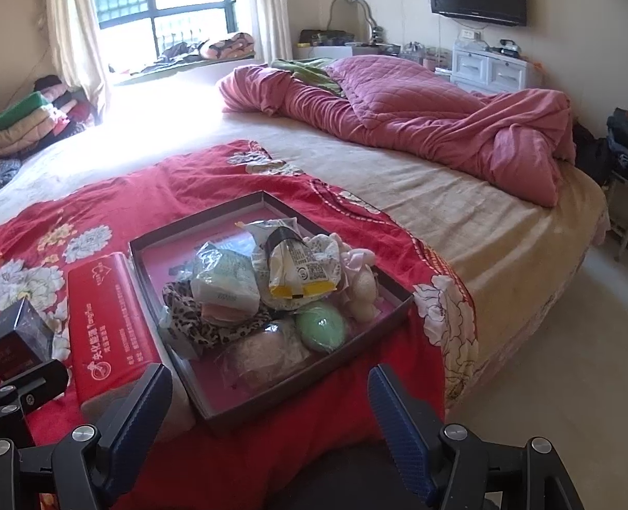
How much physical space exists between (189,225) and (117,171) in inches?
19.59

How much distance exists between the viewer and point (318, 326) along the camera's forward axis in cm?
25.8

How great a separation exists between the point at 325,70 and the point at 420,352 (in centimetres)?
119.9

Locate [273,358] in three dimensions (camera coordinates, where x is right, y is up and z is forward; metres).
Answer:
(-0.031, -0.083, 0.245)

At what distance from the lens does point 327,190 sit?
521mm

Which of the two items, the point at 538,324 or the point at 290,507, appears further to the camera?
the point at 538,324

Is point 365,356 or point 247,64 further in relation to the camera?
point 247,64

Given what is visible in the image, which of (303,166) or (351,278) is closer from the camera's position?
(351,278)

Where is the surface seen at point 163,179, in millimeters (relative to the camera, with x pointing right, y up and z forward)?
(-330, 176, 644)

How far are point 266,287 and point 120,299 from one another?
5.25 inches

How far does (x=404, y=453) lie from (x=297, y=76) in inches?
47.02

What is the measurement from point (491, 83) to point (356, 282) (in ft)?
6.55

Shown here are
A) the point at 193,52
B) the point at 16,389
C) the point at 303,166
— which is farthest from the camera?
the point at 193,52

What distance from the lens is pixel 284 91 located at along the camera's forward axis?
1.00 m

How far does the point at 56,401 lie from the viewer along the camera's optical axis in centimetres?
22.8

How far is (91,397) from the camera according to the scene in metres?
0.15

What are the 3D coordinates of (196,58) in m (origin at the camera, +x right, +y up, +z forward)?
(-1.080, 1.995, 2.585)

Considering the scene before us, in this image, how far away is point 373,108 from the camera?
0.77 meters

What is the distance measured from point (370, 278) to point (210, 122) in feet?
3.37

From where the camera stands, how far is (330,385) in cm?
26.2

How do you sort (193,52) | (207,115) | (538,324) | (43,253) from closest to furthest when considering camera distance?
1. (43,253)
2. (538,324)
3. (207,115)
4. (193,52)

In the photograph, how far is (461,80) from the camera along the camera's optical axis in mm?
1725

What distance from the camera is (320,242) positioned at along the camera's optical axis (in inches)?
13.12
